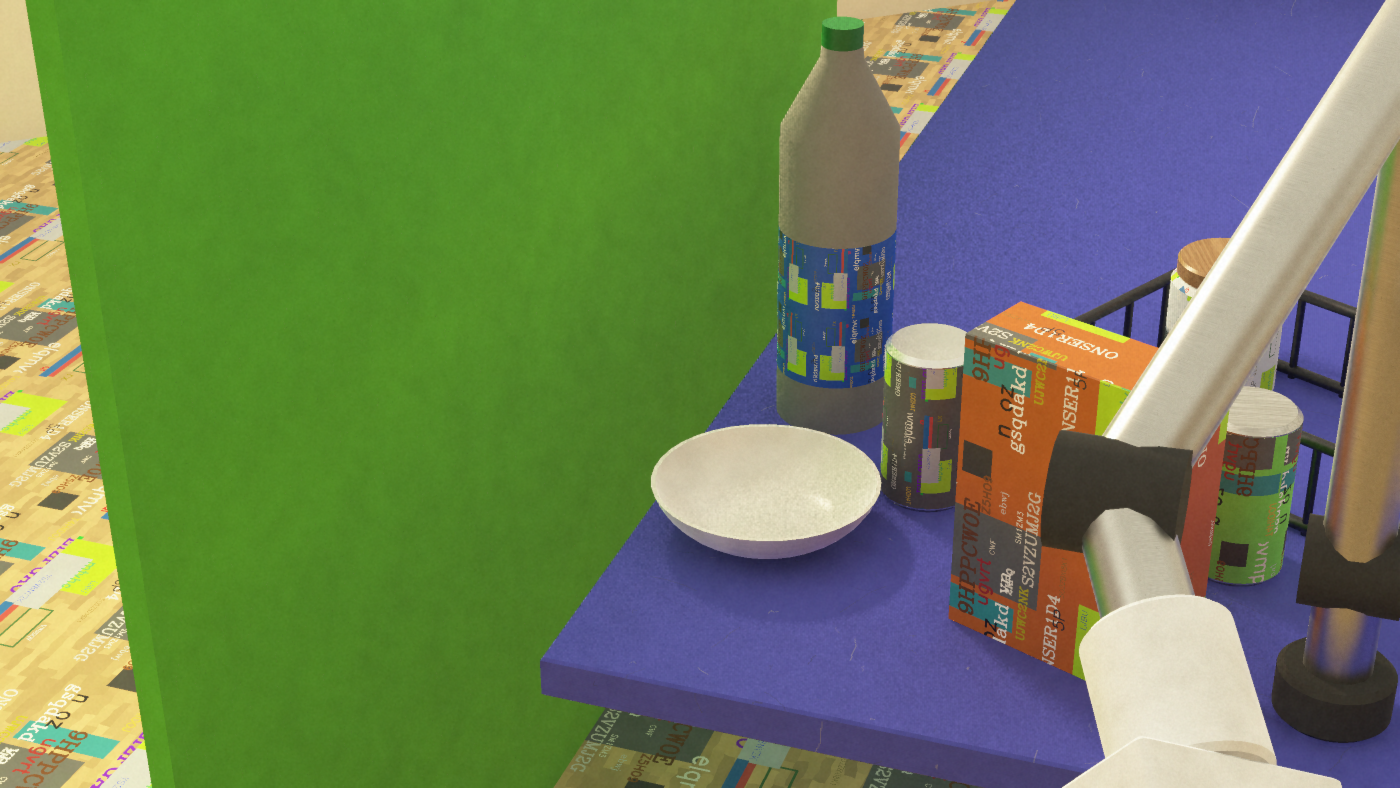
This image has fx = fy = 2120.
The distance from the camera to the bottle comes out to 1.54 m.
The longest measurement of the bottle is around 0.32 m.
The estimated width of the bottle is 0.09 m.
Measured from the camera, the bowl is 1.53 m away.
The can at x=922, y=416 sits 1.47 m from the camera.
